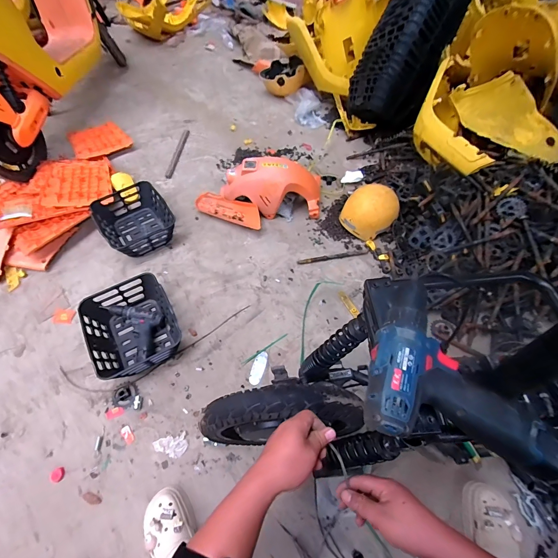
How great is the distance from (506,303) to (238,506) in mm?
1359

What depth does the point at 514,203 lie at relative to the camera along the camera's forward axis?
1370 millimetres

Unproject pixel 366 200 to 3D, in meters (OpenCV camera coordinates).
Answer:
(0.375, -0.330, 1.349)

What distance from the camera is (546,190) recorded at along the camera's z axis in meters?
1.443

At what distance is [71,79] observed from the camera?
1.866 meters

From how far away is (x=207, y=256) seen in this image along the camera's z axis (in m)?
1.347

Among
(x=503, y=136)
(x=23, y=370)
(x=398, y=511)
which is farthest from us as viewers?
(x=503, y=136)

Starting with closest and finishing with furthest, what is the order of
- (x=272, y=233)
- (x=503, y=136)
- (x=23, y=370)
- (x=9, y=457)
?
(x=9, y=457) → (x=23, y=370) → (x=272, y=233) → (x=503, y=136)

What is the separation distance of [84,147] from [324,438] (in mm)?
1996

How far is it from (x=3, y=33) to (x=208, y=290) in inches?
59.17

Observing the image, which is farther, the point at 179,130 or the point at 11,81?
the point at 179,130

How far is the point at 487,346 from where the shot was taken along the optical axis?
1176 mm

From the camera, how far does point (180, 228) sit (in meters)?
1.448

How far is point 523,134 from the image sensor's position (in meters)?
1.667

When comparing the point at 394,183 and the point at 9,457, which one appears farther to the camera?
the point at 394,183

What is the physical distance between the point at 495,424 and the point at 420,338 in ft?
0.338

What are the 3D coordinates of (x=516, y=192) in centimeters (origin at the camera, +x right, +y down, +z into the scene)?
(104.4, -37.3, 140.1)

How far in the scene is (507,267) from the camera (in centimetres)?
129.1

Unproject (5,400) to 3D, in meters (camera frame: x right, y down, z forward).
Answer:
(-0.922, 0.413, 0.977)

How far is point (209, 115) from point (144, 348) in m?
1.632

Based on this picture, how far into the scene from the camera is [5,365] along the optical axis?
3.438 ft

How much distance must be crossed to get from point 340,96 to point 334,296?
144.1cm

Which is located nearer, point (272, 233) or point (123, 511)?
point (123, 511)
